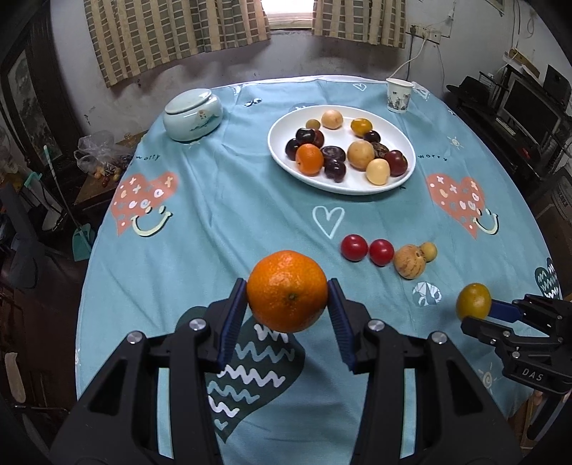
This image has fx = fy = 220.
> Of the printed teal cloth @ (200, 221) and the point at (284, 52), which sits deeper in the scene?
point at (284, 52)
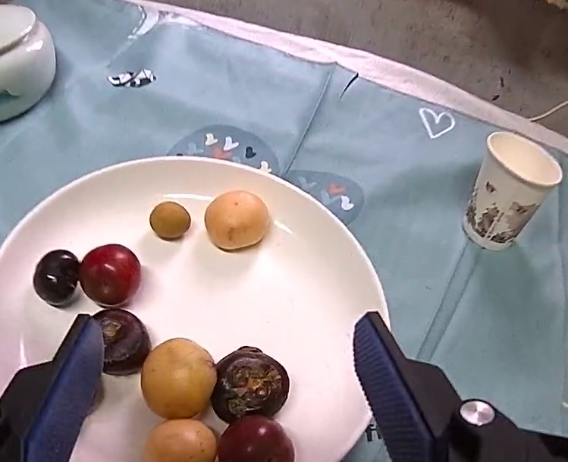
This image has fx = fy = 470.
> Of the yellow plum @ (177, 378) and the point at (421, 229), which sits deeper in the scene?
point at (421, 229)
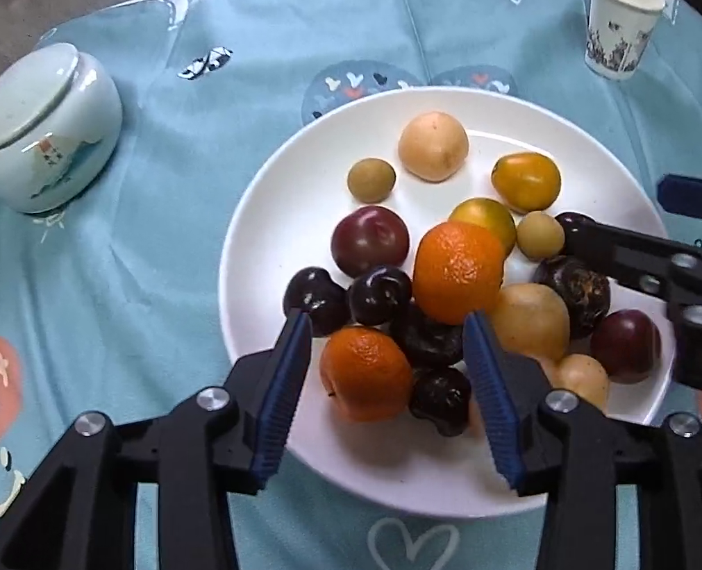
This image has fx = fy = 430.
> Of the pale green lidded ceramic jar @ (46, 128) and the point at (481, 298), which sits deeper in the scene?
pale green lidded ceramic jar @ (46, 128)
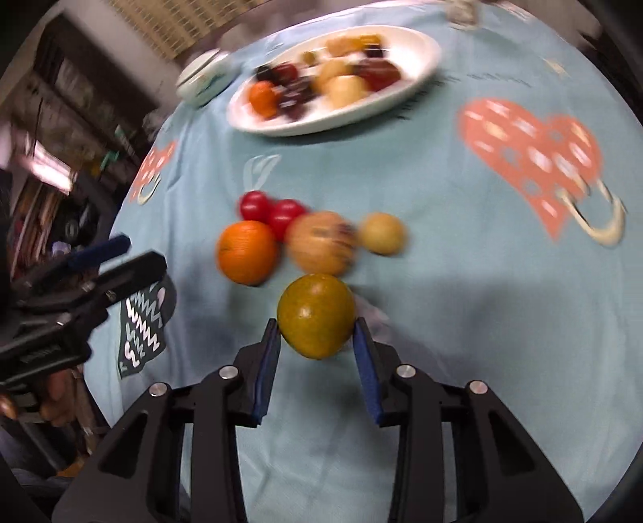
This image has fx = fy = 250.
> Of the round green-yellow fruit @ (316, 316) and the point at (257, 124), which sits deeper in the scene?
point at (257, 124)
